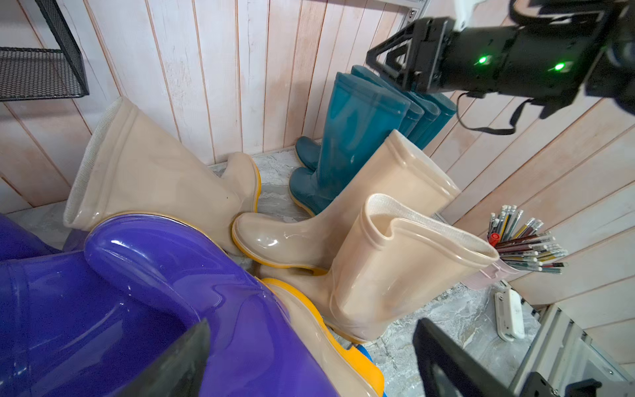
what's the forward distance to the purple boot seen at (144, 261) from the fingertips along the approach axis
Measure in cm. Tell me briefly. The purple boot seen at (144, 261): 10 cm.
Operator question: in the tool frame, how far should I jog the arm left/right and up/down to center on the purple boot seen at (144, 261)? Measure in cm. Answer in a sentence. It's 16 cm left and 5 cm down.
